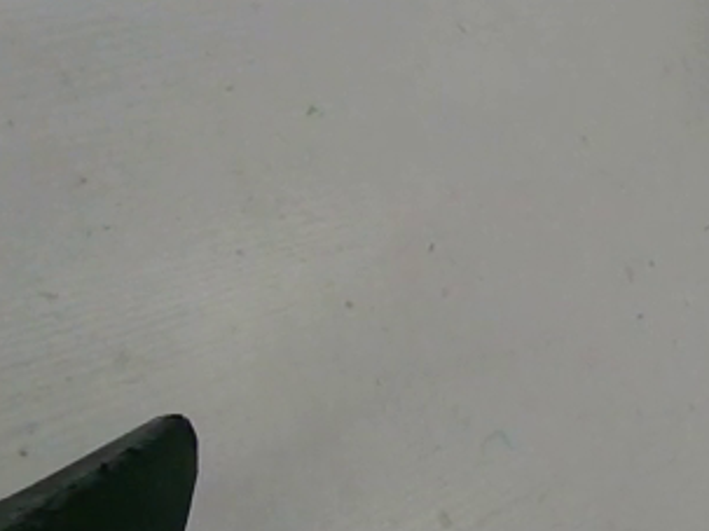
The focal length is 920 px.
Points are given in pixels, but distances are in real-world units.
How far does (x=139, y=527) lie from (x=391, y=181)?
252mm

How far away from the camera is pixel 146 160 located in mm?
333

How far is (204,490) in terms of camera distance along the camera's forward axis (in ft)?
1.021

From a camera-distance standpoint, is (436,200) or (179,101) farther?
(436,200)

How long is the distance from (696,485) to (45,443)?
26.5cm

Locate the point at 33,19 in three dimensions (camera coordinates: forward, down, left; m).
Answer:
(0.331, -0.083, 0.107)

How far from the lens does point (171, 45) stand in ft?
1.140

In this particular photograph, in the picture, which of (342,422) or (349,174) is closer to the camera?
(342,422)

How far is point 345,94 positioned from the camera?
1.214ft

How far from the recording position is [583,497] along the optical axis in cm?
36.5

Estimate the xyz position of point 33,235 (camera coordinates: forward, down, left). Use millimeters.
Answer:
(312, -10, 101)

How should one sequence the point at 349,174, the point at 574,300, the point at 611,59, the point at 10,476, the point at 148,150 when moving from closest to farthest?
the point at 10,476 → the point at 148,150 → the point at 349,174 → the point at 574,300 → the point at 611,59

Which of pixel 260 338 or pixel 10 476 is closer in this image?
pixel 10 476

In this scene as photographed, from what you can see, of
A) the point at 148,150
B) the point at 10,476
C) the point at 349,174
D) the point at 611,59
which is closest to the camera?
the point at 10,476

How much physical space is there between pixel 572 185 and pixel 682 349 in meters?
0.092

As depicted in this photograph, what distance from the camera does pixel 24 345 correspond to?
0.994 ft

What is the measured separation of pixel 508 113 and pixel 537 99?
0.061 feet

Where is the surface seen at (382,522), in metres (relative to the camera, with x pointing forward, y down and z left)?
(0.331, 0.093, -0.011)

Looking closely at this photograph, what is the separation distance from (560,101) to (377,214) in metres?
0.114

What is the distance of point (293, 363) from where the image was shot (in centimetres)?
33.4

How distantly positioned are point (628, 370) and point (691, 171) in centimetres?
11.5

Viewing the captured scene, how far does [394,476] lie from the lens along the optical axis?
337mm

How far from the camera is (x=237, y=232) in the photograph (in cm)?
33.8
